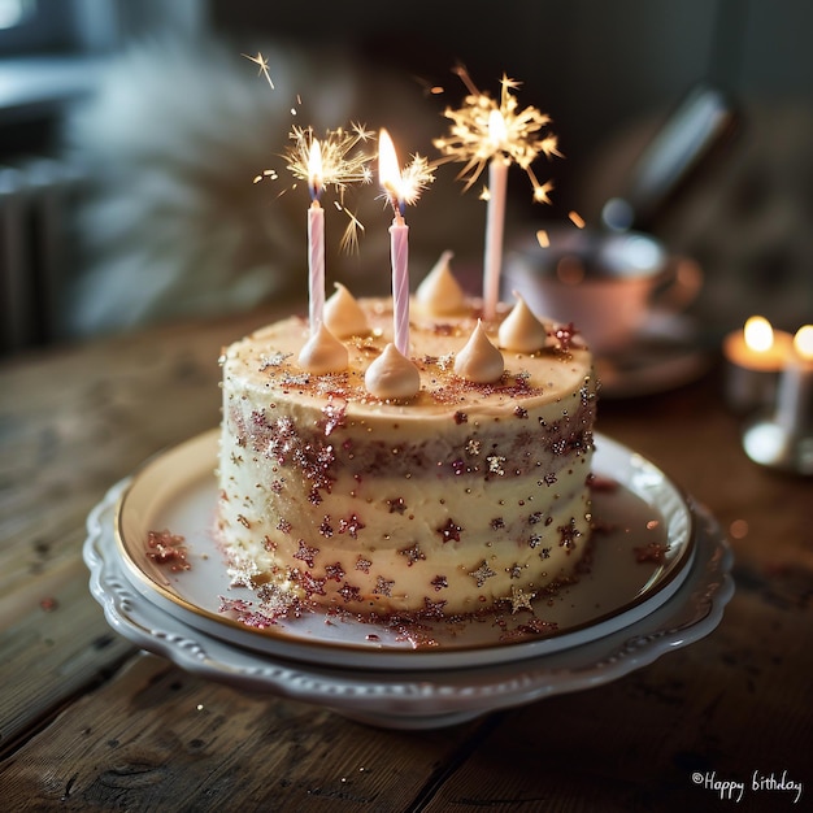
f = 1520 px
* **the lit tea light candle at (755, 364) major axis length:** 5.9 cm
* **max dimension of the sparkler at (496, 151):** 11.1 cm
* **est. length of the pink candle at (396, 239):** 9.4 cm
